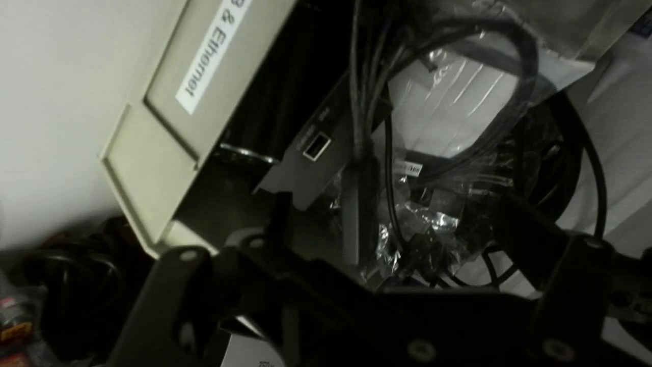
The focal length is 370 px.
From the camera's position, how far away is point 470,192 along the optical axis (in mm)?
269

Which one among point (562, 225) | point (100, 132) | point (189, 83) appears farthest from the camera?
point (562, 225)

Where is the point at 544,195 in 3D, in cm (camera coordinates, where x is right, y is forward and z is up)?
(17.7, 30.5, -0.9)

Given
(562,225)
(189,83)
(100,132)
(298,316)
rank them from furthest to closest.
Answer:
1. (562,225)
2. (100,132)
3. (189,83)
4. (298,316)

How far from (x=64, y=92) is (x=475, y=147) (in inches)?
9.58

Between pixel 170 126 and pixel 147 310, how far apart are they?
0.105 m

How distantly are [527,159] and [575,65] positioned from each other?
7.5cm

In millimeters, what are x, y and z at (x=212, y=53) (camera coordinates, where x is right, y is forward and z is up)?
(-48, 157, 55)

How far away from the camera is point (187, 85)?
164mm

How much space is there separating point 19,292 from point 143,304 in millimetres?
189

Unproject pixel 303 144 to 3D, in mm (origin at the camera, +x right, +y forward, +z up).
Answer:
(-12, 187, 20)

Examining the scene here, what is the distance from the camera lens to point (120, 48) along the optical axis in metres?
0.199

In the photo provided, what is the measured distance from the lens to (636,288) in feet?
0.365

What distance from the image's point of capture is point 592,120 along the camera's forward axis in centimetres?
28.1

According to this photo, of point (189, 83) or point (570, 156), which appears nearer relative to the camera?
point (189, 83)

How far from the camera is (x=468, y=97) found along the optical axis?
225 mm

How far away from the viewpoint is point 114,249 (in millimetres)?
259

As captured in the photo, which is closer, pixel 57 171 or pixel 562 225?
pixel 57 171

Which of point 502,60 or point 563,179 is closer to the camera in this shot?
point 502,60

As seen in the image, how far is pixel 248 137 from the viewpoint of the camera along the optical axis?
0.171 metres

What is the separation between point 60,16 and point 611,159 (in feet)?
1.206

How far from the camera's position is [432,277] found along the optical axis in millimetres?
264

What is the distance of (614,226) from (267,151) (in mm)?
312
